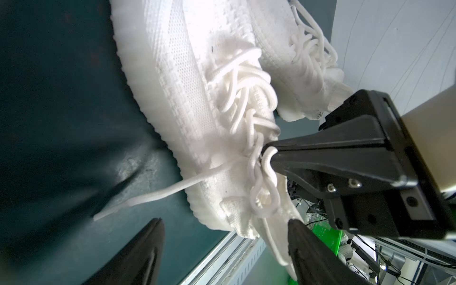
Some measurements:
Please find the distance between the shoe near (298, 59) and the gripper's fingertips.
Distance is 17.3 centimeters.

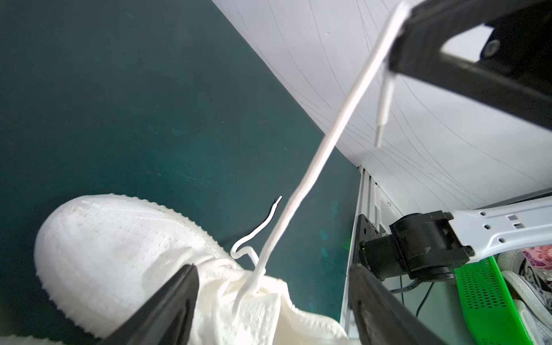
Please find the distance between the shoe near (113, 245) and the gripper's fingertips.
Distance is 12.3 centimeters.

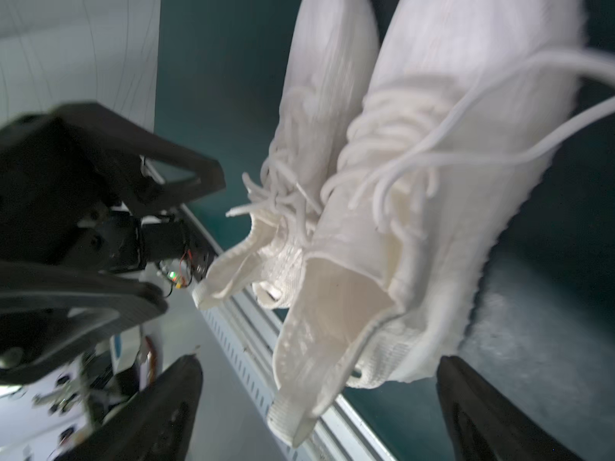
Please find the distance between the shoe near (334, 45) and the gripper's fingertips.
Distance is 18.1 centimeters.

